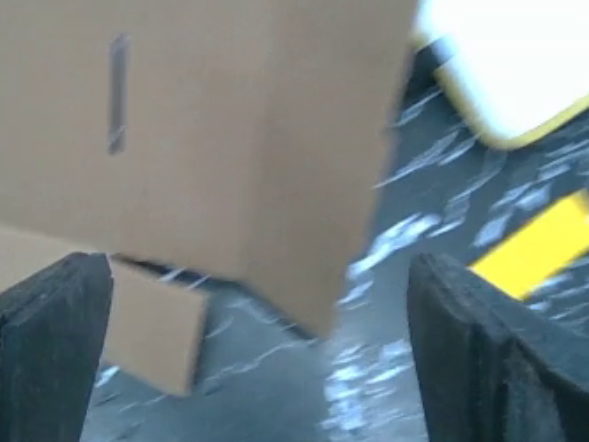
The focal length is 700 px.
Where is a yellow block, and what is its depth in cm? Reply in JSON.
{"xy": [566, 230], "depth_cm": 37.7}
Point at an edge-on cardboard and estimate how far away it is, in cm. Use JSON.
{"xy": [25, 30], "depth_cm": 29.8}
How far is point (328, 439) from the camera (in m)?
0.362
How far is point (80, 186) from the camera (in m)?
0.337
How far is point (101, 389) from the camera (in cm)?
36.7
